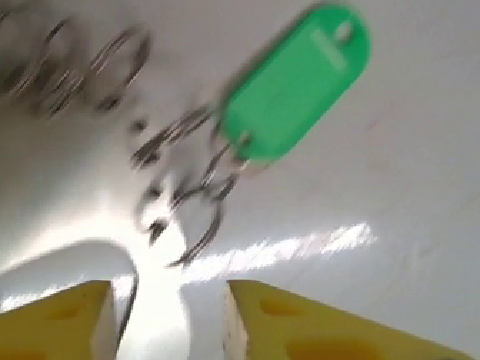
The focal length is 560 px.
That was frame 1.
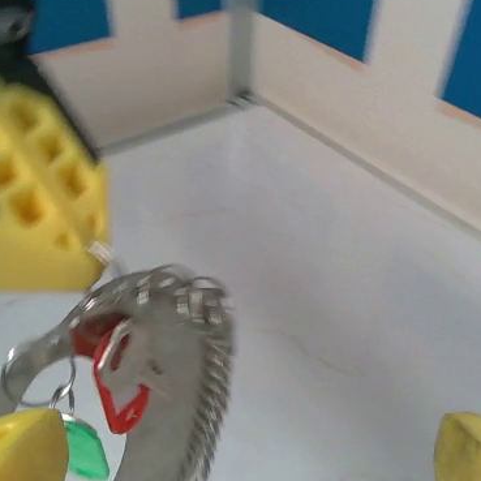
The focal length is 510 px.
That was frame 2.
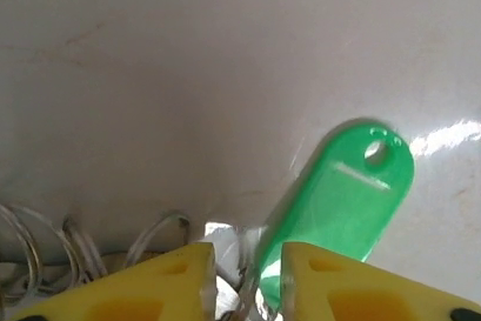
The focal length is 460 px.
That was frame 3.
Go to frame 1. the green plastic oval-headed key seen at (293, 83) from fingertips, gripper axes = 3.2 centimeters right / 1.3 centimeters up / 6.2 centimeters forward
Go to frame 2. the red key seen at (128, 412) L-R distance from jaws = 4.5 centimeters left
